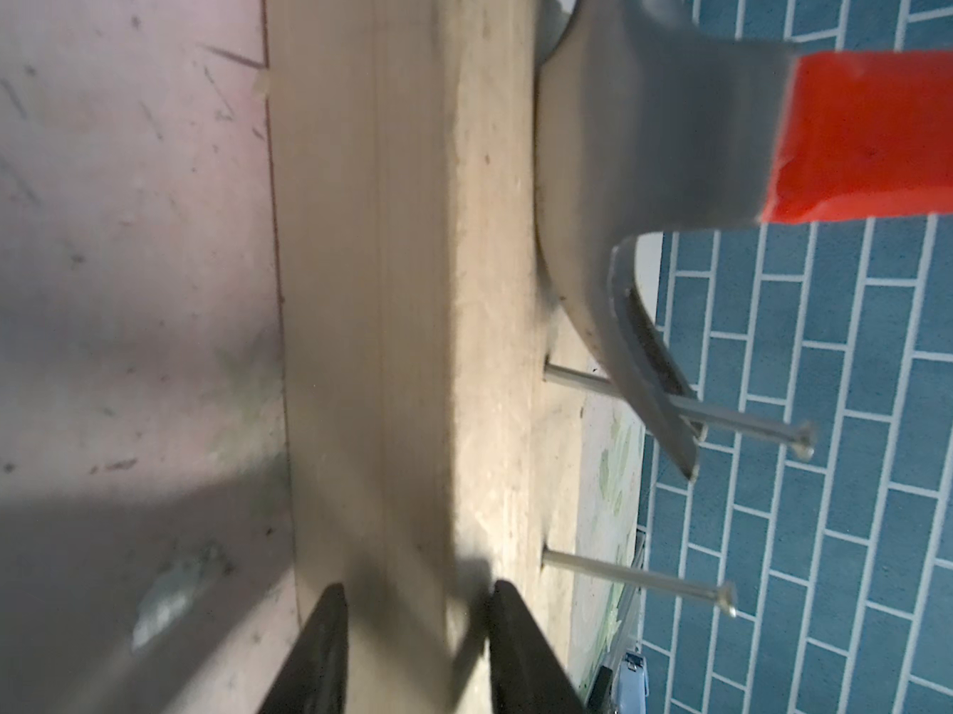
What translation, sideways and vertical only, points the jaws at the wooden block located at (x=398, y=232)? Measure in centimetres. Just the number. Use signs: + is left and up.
0.3, 6.5

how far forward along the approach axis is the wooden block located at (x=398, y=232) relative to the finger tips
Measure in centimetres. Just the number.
1.1

